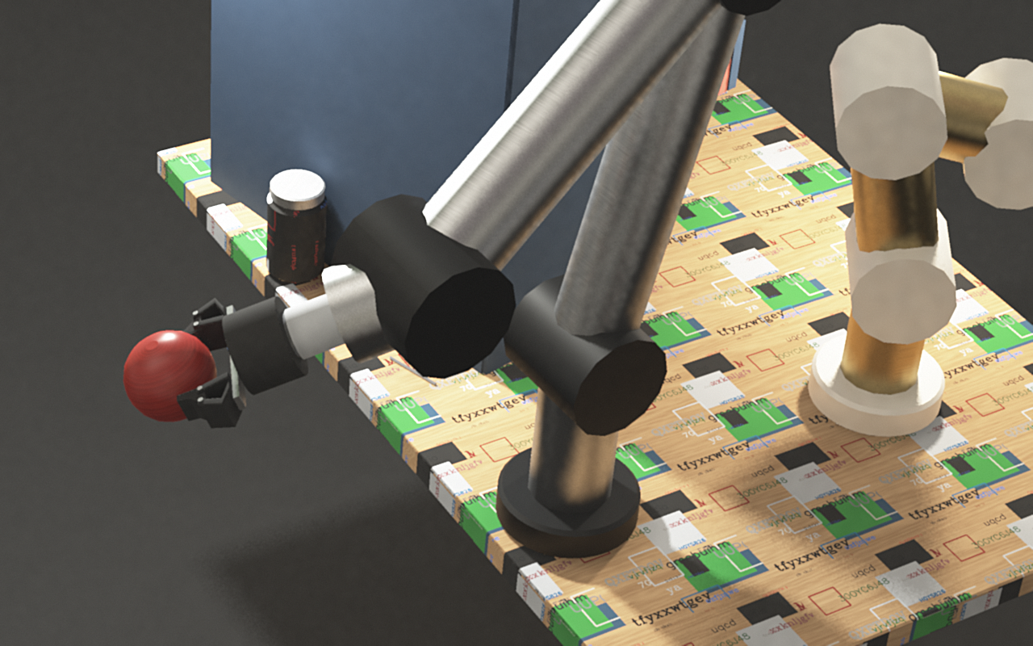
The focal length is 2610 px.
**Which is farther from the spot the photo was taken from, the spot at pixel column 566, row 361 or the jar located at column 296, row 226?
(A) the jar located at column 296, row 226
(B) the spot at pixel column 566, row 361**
(A) the jar located at column 296, row 226

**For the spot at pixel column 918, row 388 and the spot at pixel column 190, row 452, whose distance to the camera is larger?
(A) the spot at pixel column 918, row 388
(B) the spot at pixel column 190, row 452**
(B) the spot at pixel column 190, row 452

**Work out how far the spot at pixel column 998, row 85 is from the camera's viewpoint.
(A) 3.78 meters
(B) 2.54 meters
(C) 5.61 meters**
(B) 2.54 meters

